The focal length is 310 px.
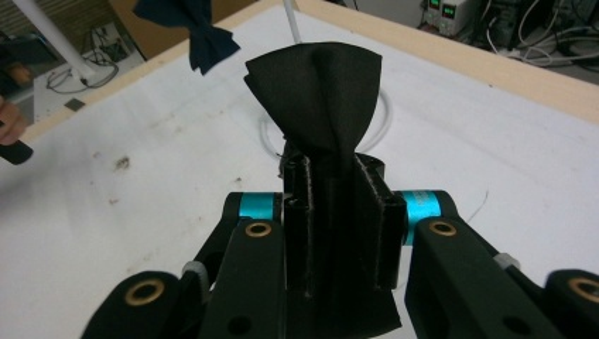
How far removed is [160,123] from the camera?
386mm

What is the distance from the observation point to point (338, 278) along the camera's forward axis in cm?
8.3

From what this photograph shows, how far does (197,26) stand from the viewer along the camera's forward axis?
0.813 feet

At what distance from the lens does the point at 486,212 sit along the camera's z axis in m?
0.220

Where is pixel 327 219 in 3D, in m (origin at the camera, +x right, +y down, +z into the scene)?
(0.008, 0.014, 0.084)

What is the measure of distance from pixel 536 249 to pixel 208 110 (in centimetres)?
34.5

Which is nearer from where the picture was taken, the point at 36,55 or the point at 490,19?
the point at 36,55

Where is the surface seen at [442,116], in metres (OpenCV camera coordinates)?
(0.134, -0.049, 0.287)

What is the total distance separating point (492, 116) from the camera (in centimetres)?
27.3

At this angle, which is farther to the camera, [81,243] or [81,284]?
[81,243]

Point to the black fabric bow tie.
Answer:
[321, 99]

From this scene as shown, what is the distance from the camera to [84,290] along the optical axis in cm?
25.5

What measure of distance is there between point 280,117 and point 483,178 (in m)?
0.215

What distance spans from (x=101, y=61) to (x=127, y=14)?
559 mm

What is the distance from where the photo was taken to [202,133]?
353mm

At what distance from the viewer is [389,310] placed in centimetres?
8.7

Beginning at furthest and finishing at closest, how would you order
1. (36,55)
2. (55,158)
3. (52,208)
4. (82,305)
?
(55,158)
(52,208)
(36,55)
(82,305)

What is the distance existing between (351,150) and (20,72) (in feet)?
1.141
